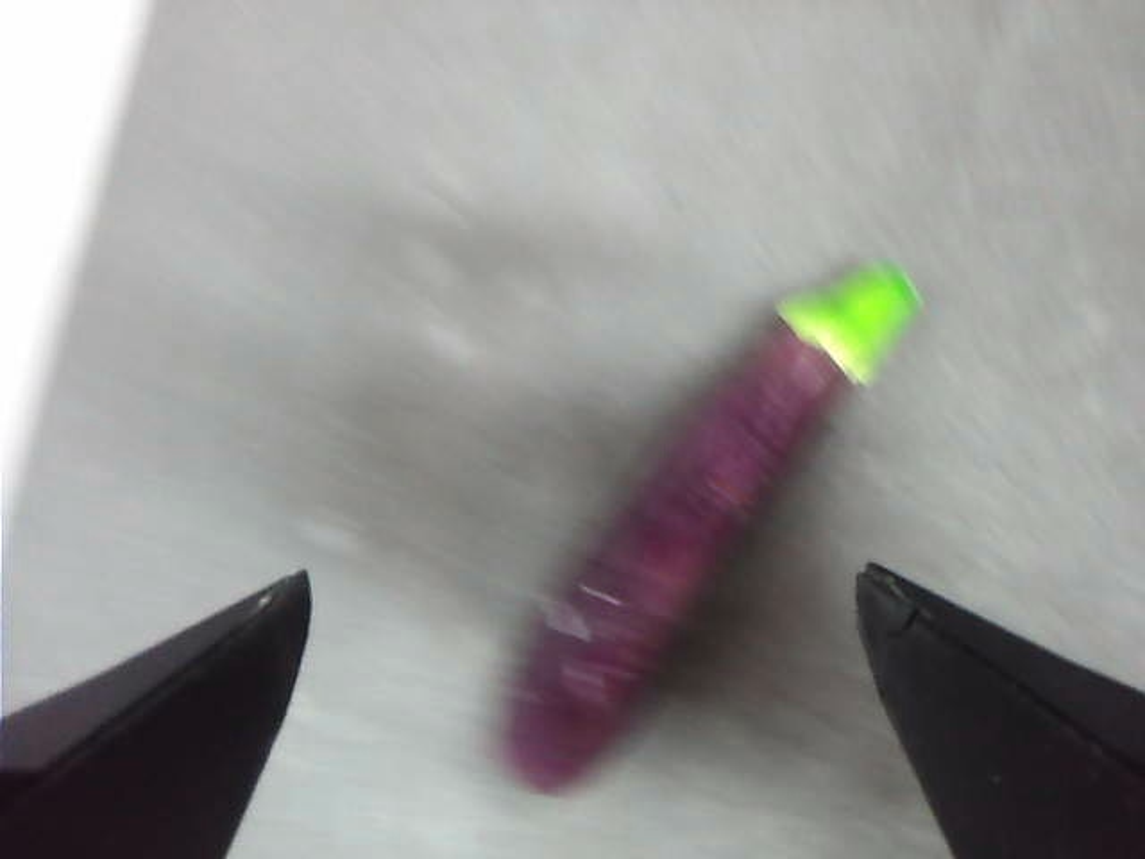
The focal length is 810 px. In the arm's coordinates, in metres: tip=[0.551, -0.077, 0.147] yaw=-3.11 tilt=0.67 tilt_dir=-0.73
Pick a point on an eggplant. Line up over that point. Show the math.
Eggplant: pixel (689, 519)
Spot straight below the gripper: (800, 551)
Offset right in the image ≈ -0.021 m
Offset up in the image ≈ 0.010 m
Image right, in the arm's axes = (cos(yaw), sin(yaw)) = (cos(-3.11), sin(-3.11)) = (-1.000, -0.032)
Image up, in the arm's axes = (-sin(yaw), cos(yaw)) = (0.032, -1.000)
Move = offset right × image right + offset up × image up = -0.021 × (-1.000, -0.032) + 0.010 × (0.032, -1.000) = (0.021, -0.009) m
New position = tip + move = (0.551, -0.077) + (0.021, -0.009) = (0.572, -0.086) m
Distance to move = √(0.021² + (-0.009)²) = 0.023 m
Lined up already (within 0.02 m)? 0.023 ≥ 0.02, so no
